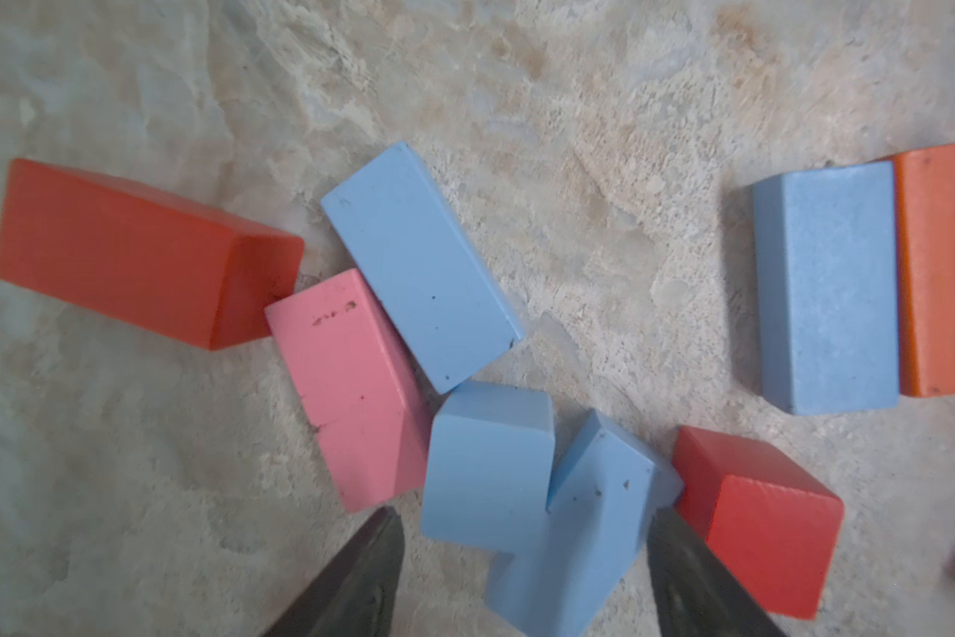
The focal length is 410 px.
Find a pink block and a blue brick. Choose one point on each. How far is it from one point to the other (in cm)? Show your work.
Pink block: at (334, 333), depth ≈ 11.0 cm
Blue brick: at (440, 295), depth ≈ 10.9 cm
Offset across the image ≈ 3.0 cm
Depth offset = 11.0 - 10.9 = 0.1 cm
Total distance = √(offset across the image² + depth offset²) = √(3.0² + 0.1²) = 3.0 cm
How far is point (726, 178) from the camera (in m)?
0.12
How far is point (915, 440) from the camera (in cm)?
12.0
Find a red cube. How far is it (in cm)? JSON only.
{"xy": [765, 516], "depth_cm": 9.5}
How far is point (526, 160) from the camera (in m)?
0.12
